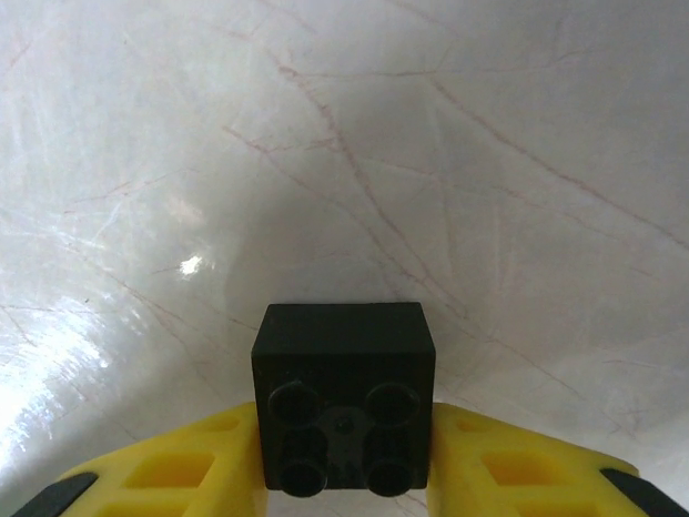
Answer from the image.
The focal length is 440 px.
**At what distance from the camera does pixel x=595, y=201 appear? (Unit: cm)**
approx. 8.5 centimetres

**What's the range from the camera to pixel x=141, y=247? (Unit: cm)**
approx. 8.9 centimetres

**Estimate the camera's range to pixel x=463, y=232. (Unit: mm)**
approx. 88 millimetres

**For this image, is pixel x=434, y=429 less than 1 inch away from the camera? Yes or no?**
no

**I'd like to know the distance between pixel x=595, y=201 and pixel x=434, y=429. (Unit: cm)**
approx. 5.4 centimetres

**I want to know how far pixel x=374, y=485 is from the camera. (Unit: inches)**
approx. 3.2 inches

